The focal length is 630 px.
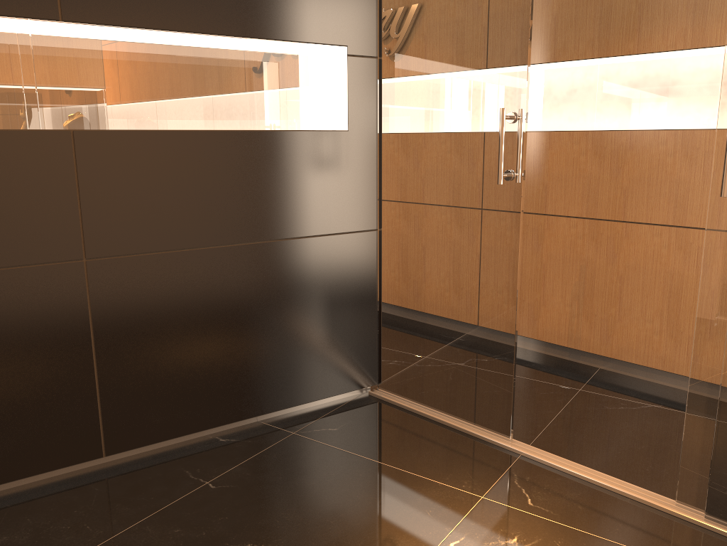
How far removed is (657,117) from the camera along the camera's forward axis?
3.42 metres

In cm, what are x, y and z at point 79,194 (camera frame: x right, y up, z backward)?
(-114, 31, -252)

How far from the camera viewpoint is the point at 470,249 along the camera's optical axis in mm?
2948

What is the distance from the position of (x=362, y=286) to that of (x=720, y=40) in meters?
2.19

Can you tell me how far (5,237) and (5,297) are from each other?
9.2 inches

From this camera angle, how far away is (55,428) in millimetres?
2624

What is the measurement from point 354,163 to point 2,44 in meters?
1.59

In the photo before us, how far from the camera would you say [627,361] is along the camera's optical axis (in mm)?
3745

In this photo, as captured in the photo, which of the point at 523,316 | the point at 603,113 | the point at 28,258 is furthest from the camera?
the point at 523,316

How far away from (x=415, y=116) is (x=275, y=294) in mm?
1108

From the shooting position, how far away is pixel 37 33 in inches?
92.6

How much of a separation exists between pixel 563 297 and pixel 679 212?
87cm

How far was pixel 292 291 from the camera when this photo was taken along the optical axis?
3.15 meters

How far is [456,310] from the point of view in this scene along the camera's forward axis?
306 cm

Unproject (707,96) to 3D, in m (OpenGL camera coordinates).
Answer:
(1.77, 0.91, -3.23)

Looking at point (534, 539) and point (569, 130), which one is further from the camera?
point (569, 130)

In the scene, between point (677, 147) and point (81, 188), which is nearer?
point (81, 188)

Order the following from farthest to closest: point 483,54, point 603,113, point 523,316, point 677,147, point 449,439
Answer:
point 523,316 → point 603,113 → point 677,147 → point 449,439 → point 483,54

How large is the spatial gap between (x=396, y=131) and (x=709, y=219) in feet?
4.97

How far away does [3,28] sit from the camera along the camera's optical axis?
229 cm

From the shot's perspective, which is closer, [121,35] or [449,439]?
[121,35]

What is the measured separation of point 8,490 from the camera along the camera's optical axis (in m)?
2.60

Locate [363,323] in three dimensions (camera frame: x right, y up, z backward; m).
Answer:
(0.00, -0.28, -3.42)
